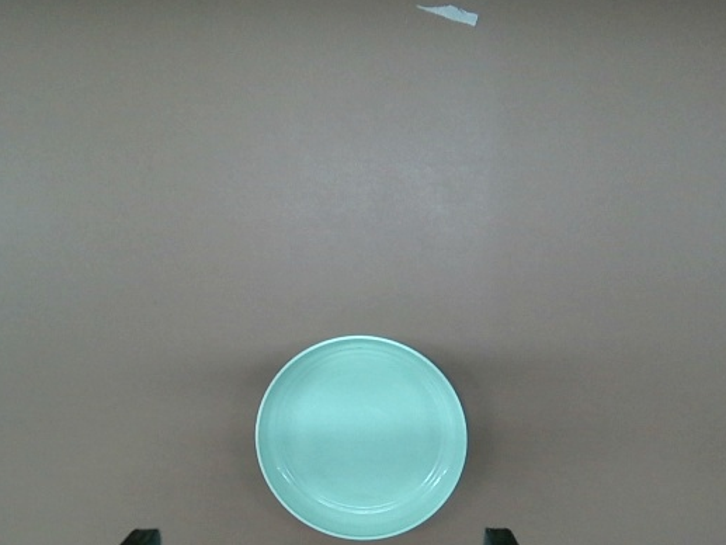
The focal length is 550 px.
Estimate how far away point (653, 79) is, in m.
0.471
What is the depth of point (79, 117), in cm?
50.4
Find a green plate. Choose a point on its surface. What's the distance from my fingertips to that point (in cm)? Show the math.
Where the fingertips would meet: at (324, 540), depth: about 16.4 cm
Green plate: at (361, 423), depth: about 52.3 cm
Forward = object depth - fingertip depth = 52.3 - 16.4 = 35.9 cm
Right of the fingertips: about 1.4 cm
Down from the fingertips: about 2.3 cm
Distance = sqrt(forward^2 + right^2 + down^2) = sqrt(35.9^2 + 1.4^2 + 2.3^2) = 36.0 cm
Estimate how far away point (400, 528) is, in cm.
51.4
